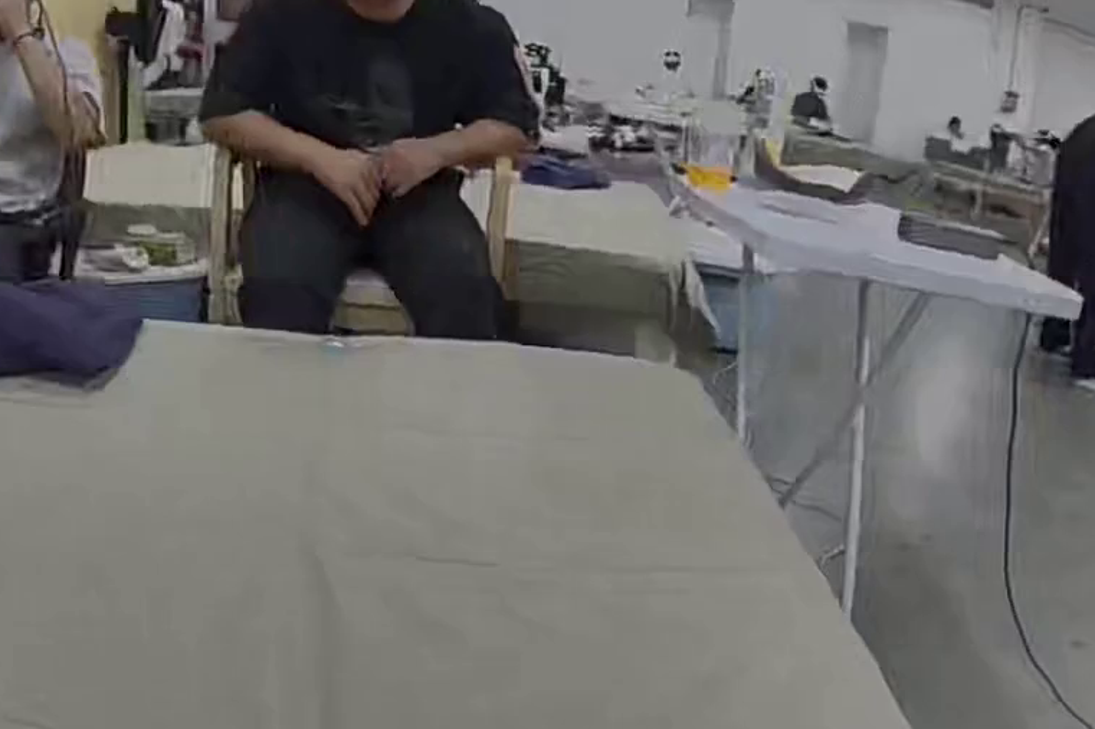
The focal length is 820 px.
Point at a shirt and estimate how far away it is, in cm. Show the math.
Location: (346, 81)
Opposite edges: (223, 47), (523, 78)
Span in the image = sqrt((523 - 223)^2 + (78 - 47)^2) = 302 px
Physical span: about 56.4 cm
Distance from the camera = focal length * physical span / span in the image = 820 * 56.4 / 302 = 153.1 cm
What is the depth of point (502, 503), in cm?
71.8
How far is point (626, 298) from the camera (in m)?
1.798
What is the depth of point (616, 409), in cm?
91.9
